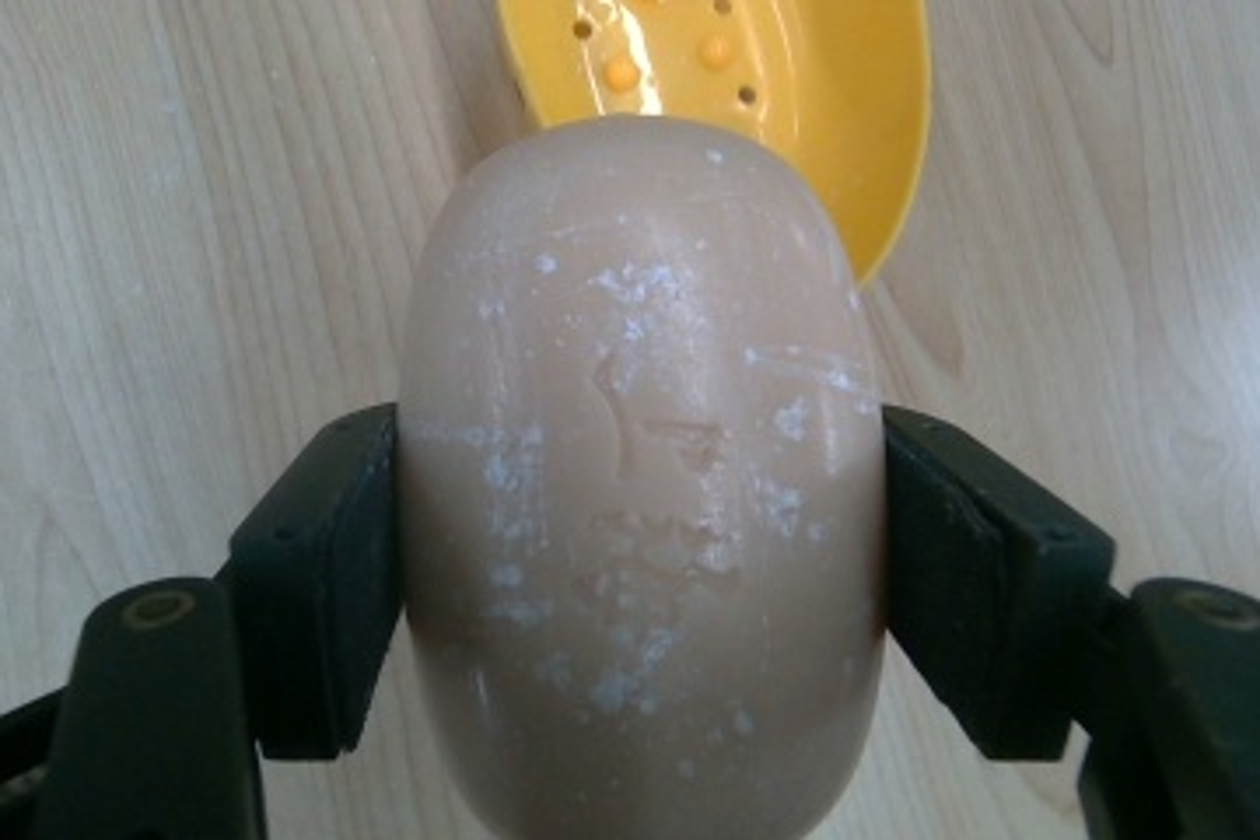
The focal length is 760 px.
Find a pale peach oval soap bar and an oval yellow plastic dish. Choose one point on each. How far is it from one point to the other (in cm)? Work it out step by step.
Pale peach oval soap bar: at (642, 428), depth ≈ 6.9 cm
Oval yellow plastic dish: at (799, 71), depth ≈ 16.7 cm
Difference across the image ≈ 8.9 cm
Depth difference = 16.7 - 6.9 = 9.8 cm
Straight-line distance = sqrt(difference across the image^2 + depth difference^2) = sqrt(8.9^2 + 9.8^2) = 13.2 cm
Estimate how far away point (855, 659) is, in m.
0.075
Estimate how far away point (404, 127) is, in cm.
18.5
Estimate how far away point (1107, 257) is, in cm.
19.6
